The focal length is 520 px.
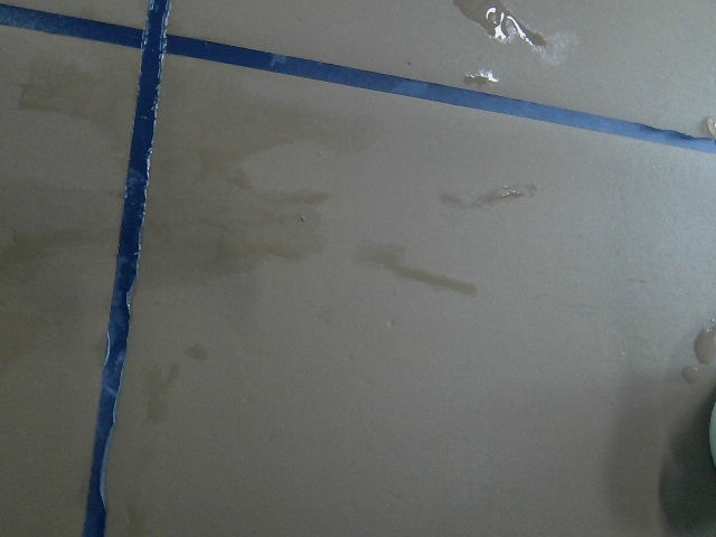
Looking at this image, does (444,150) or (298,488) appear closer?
(298,488)

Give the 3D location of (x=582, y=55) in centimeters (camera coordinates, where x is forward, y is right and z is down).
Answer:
(31.7, 13.7, -13.2)

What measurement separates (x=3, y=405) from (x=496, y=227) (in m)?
0.267

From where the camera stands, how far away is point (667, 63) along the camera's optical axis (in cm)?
33.1

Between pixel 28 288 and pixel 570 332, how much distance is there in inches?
11.44

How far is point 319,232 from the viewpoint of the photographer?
10.95 inches

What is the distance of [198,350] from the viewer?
26.3 cm

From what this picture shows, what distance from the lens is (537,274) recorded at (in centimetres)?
30.6

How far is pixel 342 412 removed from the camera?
0.278 meters

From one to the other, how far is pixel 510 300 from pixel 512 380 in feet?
0.152

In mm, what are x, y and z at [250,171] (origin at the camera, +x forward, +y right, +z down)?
(271, -56, -52)

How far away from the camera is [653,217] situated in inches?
12.79

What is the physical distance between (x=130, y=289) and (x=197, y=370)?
0.171 ft

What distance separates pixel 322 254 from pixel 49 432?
157mm

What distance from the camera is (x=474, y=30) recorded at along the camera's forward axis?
30.2 centimetres

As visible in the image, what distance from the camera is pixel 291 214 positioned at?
0.275m

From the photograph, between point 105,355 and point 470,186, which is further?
point 470,186

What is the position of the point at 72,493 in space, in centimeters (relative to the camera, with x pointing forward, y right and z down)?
(24.8, -13.7, 10.6)

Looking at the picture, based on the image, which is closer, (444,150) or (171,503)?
(171,503)

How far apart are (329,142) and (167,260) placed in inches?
4.11

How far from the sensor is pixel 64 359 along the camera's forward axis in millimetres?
249
